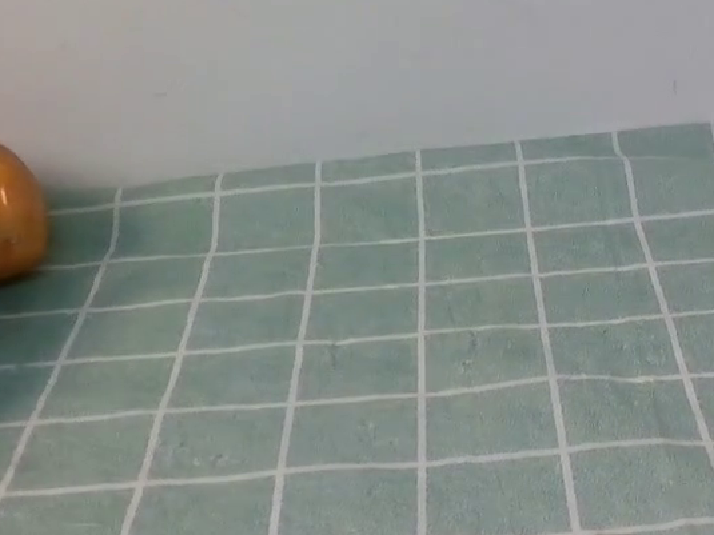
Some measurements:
In this image, the depth of the spot at pixel [71, 440] is roughly 43 centimeters.
Of the spot at pixel [410, 36] and the spot at pixel [260, 531], the shallower in depth is the spot at pixel [260, 531].
In camera coordinates, the spot at pixel [24, 504] has a depth of 40 centimeters.
